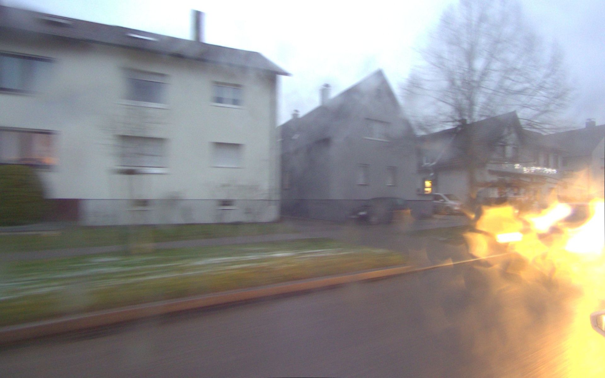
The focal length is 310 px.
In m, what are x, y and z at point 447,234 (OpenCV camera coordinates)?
(5.21, 1.51, 11.32)

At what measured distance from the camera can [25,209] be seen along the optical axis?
33.6 ft

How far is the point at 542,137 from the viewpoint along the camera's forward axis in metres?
12.1

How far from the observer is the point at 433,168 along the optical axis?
102 ft

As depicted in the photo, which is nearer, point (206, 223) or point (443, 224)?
point (206, 223)

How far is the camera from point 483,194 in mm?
25898

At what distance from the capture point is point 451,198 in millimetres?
26171

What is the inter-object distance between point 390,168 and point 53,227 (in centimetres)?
1741

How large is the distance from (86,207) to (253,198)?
674cm

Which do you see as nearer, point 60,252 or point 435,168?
point 60,252

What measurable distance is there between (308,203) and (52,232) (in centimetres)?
1330

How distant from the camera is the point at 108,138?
42.0 feet

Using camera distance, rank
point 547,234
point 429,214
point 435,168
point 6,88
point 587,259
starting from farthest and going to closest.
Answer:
1. point 435,168
2. point 429,214
3. point 6,88
4. point 547,234
5. point 587,259

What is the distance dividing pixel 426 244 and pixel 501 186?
62.5ft

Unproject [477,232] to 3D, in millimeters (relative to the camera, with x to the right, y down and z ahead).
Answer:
(6244, 1434, 11223)

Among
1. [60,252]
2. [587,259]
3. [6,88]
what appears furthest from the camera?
[6,88]

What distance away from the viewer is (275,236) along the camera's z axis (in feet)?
32.9

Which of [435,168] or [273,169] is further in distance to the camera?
[435,168]

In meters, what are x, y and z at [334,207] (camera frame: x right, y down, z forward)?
(1.69, 0.89, 17.72)

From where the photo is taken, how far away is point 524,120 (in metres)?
12.8

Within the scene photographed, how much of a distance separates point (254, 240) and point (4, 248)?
6.47 m

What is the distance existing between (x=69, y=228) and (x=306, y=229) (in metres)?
8.36

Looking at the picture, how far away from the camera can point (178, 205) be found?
13.8 metres
